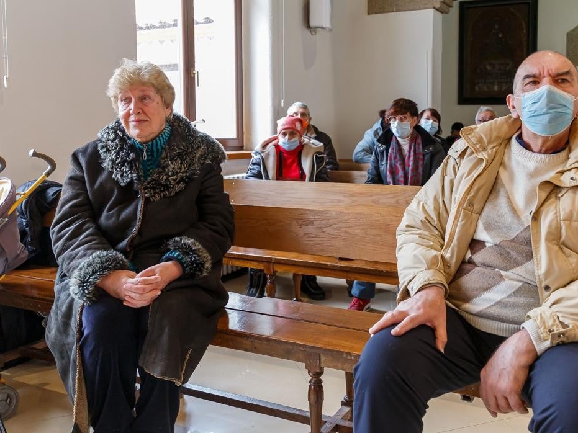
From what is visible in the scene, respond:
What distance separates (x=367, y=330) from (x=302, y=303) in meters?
0.37

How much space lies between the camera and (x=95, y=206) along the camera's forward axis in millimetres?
2203

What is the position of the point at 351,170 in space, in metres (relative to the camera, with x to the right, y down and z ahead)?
(0.53, -0.40, 5.62)

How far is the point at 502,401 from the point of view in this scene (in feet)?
4.99

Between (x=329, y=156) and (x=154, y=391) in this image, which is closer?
(x=154, y=391)

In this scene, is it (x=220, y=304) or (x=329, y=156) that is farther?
(x=329, y=156)

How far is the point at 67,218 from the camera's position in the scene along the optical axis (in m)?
2.17

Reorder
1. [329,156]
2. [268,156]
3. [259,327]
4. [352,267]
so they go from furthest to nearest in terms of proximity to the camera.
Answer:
[329,156] > [268,156] > [352,267] > [259,327]

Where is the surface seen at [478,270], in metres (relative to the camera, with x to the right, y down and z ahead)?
(0.51, 0.15, 1.74)

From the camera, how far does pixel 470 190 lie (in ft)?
5.84

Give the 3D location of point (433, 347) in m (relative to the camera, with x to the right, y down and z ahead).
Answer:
(0.36, 0.33, 1.62)

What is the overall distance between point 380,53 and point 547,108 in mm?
5103

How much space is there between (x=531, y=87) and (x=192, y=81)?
11.4ft

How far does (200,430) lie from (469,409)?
104 centimetres

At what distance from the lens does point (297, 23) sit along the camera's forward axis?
581 centimetres

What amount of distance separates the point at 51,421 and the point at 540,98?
2.08 meters

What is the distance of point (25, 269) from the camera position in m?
2.94

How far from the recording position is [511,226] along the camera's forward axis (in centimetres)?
172

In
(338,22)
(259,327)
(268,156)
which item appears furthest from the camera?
(338,22)

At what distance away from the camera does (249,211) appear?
2.65m

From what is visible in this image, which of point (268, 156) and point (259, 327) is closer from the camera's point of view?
point (259, 327)

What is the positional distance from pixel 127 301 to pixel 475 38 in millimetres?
7574

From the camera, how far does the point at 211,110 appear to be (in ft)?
17.9
